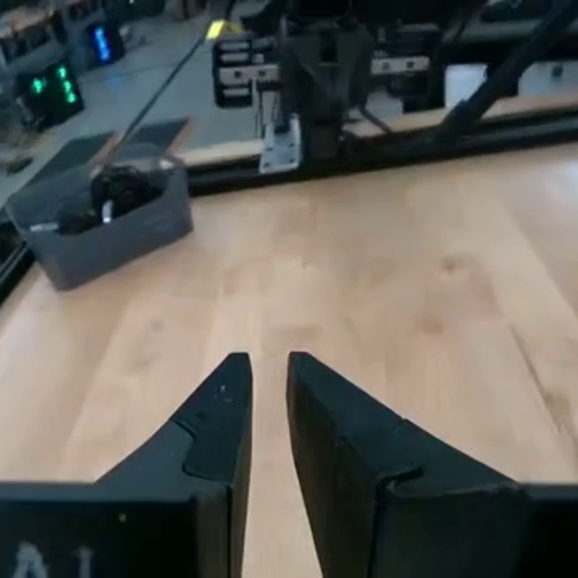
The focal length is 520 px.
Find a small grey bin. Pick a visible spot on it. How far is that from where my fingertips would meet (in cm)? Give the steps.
Where the fingertips would meet: pixel (266, 384), depth ~ 11.0 cm
Small grey bin: pixel (76, 257), depth ~ 55.4 cm
Forward = object depth - fingertip depth = 55.4 - 11.0 = 44.4 cm
Right of the fingertips ~ -16.1 cm
Down from the fingertips ~ -5.7 cm
Total distance = sqrt(forward**2 + right**2 + down**2) = sqrt(44.4**2 + (-16.1)**2 + (-5.7)**2) = 47.6 cm
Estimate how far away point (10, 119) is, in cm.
436.6
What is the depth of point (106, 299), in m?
0.542
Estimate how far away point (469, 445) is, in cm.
31.4
